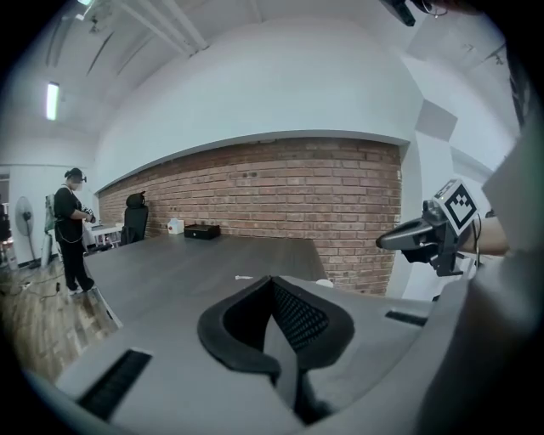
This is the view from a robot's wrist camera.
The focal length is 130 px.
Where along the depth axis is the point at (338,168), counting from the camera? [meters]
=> Roughly 0.768m.
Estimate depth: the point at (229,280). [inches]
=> Around 15.3in.
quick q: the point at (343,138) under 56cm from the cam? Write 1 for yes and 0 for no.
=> 0
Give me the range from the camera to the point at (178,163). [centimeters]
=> I'd estimate 99.8cm.
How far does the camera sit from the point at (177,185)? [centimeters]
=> That's 102.3cm.
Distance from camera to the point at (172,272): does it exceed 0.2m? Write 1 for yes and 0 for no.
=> 1
